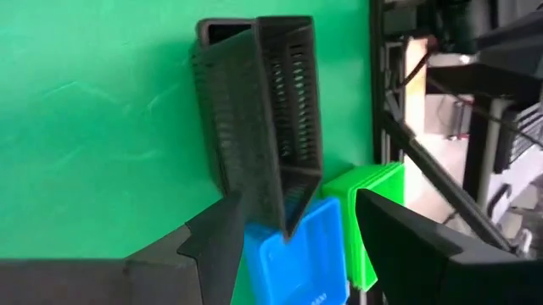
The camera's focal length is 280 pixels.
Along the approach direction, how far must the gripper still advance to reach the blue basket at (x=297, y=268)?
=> 8.0 in
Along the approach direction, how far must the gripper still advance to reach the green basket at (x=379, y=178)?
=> 9.0 in
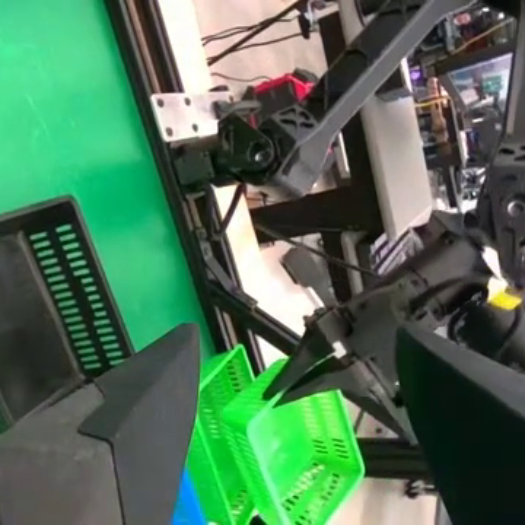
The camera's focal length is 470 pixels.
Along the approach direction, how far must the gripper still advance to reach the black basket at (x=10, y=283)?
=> 8.3 in
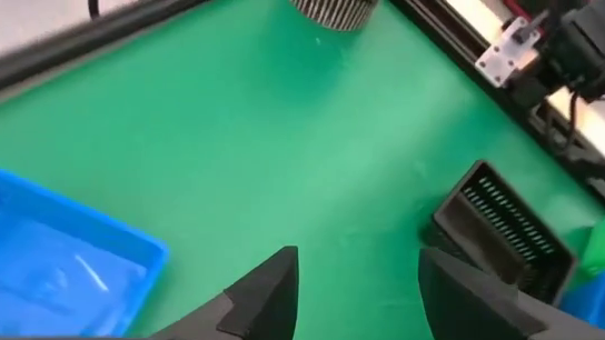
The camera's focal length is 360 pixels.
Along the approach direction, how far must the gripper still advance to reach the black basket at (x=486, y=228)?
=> 11.8 in
